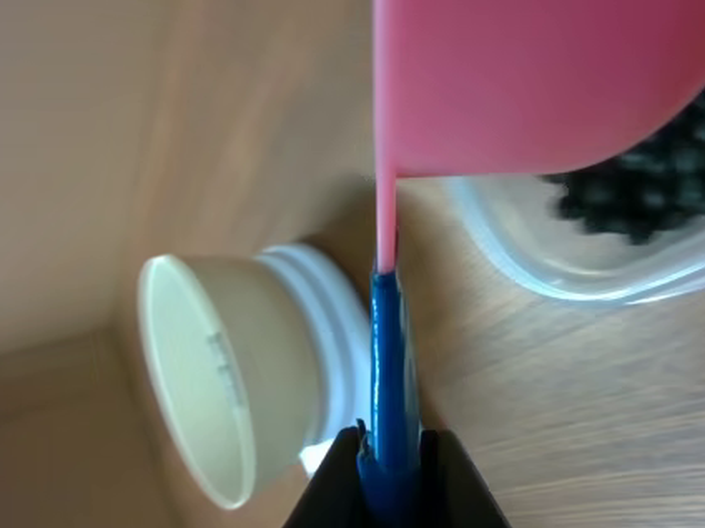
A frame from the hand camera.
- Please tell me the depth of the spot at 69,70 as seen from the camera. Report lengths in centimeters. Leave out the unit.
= 51.5
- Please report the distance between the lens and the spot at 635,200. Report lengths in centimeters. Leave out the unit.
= 15.6
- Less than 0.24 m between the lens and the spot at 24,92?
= No
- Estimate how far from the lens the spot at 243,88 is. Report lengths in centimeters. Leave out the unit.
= 43.1
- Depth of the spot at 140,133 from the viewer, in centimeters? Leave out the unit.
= 63.6
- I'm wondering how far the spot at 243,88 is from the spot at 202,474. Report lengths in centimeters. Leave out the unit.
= 29.0
